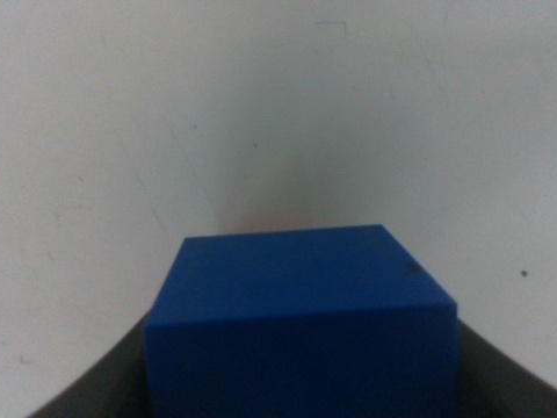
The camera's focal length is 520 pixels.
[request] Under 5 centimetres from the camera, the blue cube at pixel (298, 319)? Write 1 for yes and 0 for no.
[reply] 0
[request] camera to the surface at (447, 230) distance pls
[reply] 25.7 centimetres
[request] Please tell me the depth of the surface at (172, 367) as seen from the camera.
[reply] 10.9 centimetres
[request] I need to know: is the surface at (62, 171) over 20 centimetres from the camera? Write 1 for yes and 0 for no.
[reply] 1
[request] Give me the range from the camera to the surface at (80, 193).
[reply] 24.5 centimetres
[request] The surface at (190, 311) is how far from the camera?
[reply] 11.4 centimetres
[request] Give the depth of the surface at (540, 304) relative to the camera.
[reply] 26.1 centimetres
